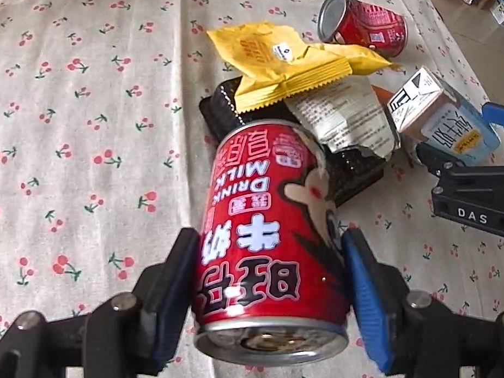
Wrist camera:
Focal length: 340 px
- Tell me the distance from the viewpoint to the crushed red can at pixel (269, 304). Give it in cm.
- Roughly 8.1 cm
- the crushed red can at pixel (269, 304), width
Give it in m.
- Roughly 0.044 m
